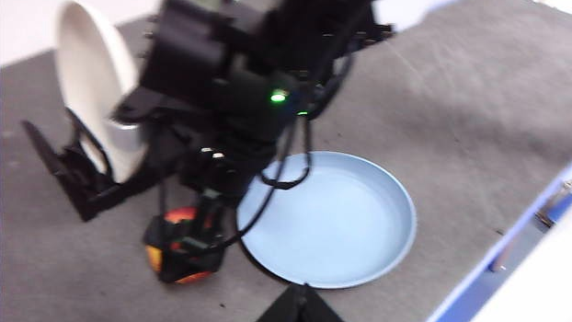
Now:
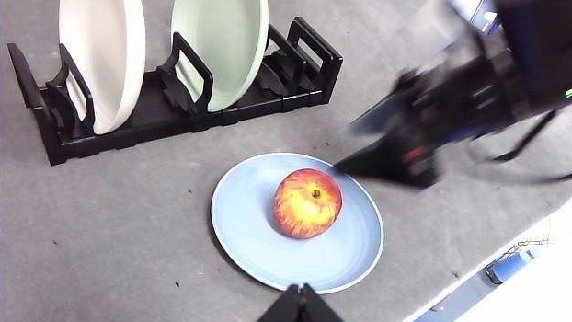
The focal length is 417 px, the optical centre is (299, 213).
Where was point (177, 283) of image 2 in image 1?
[222, 305]
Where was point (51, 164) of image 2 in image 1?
[84, 221]
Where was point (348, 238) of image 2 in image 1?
[380, 222]
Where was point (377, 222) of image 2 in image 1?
[405, 199]
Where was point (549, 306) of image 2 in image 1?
out of view
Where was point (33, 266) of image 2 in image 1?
[88, 319]
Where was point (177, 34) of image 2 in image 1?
hidden
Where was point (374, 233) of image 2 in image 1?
[404, 210]
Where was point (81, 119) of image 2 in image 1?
[103, 173]
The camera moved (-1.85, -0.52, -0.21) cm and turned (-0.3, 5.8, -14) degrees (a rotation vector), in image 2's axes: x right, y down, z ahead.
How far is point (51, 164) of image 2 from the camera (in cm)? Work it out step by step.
Match in image 1: (84, 221)
Lens distortion: small
Corrected for the turn = (84, 221) rotated by (0.3, -5.8, 14) degrees = (33, 158)
Shift in x = 33 - 51 = -18 px
Pixels from centre = 33 - 299 = -266 px
Depth = (focal length * move right - pixels from centre * move ahead) / shift = (417 * (-1.85) - (-266) * (-0.21)) / (-18) = (-771.45 - 55.86) / (-18) = -827.31 / (-18) = 46.0 cm
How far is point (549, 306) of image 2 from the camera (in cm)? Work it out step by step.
Match in image 1: out of view, so can't triangulate
Estimated depth ≈ 50.9 cm
